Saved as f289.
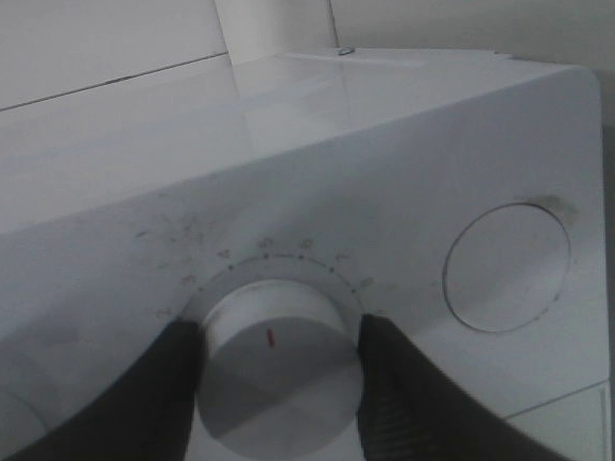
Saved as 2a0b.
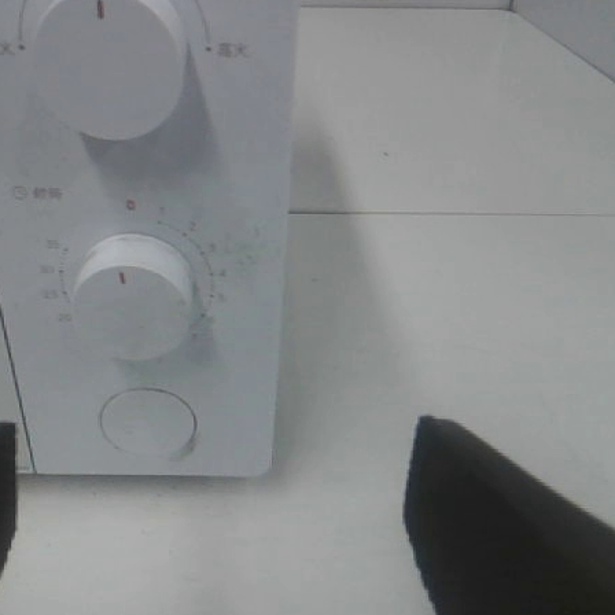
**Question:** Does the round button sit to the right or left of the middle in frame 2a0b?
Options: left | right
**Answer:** left

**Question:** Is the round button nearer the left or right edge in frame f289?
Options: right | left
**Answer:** right

